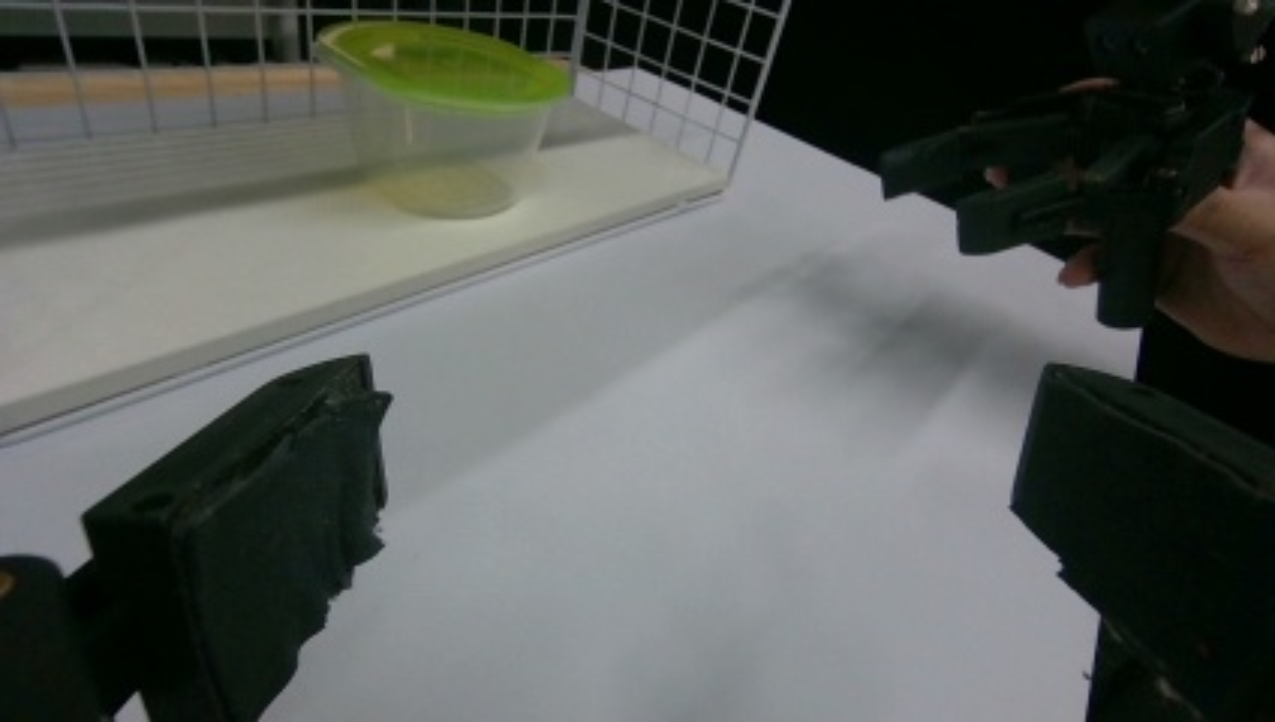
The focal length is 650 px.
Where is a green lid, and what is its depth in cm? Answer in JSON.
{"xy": [440, 67], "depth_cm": 30.5}
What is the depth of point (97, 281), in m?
0.21
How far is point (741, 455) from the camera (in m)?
0.24
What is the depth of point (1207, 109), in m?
0.25
